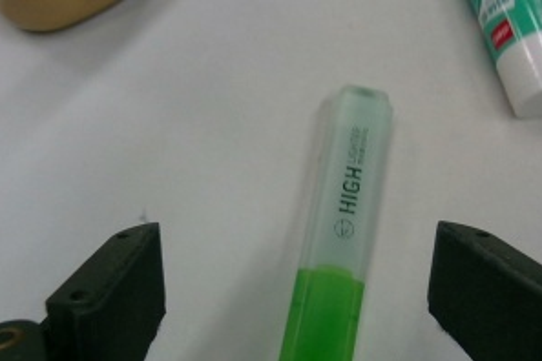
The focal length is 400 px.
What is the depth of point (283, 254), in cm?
15.2
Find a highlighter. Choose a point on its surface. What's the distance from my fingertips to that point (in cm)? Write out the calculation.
Where the fingertips would meet: at (302, 241), depth ~ 11.2 cm
Highlighter: at (336, 265), depth ~ 13.6 cm
Ahead = object depth - fingertip depth = 13.6 - 11.2 = 2.4 cm
Right of the fingertips ~ 1.4 cm
Down from the fingertips ~ 1.0 cm
Total distance = sqrt(ahead**2 + right**2 + down**2) = sqrt(2.4**2 + 1.4**2 + 1.0**2) = 3.0 cm
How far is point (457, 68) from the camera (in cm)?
18.4
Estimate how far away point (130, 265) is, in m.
0.08
